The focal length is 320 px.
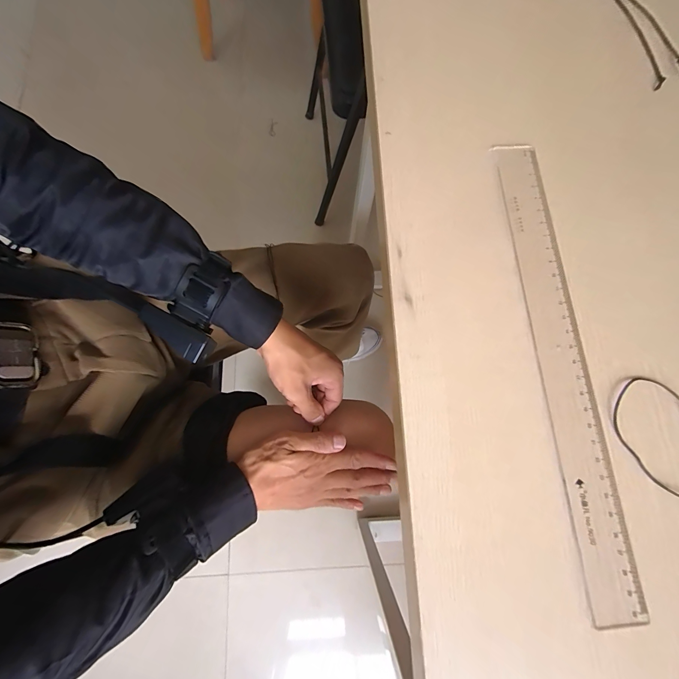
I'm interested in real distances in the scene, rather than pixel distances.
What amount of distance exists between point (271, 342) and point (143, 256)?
126mm

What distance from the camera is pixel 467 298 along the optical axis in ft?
0.688

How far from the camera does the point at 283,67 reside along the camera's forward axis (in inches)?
46.39

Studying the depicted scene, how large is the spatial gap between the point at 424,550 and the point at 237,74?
5.429ft

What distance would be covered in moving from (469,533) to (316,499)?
209 millimetres

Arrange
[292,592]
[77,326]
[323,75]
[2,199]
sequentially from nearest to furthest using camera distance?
1. [2,199]
2. [77,326]
3. [292,592]
4. [323,75]

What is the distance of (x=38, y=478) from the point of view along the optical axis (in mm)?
307

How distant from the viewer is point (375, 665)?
1609mm

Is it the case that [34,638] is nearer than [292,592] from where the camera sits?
Yes

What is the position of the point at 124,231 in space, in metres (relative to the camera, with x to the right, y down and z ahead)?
(-0.172, -0.086, 0.257)

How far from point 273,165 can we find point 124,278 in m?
1.384

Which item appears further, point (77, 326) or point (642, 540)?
point (77, 326)

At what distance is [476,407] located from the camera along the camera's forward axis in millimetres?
194

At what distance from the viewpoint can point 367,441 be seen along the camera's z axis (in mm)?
362

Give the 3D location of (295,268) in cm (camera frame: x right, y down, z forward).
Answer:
(-6.2, -10.0, 45.4)

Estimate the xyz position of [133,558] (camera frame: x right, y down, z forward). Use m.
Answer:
(-0.166, 0.176, 0.258)

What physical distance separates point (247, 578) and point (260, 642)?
158 mm

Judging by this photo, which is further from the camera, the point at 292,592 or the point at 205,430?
the point at 292,592

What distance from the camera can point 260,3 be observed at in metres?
1.073

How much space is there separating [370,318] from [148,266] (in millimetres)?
711

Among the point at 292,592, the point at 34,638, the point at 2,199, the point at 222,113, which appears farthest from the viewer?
the point at 222,113

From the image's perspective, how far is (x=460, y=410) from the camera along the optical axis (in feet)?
0.635

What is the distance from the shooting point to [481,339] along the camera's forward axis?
20.4 centimetres
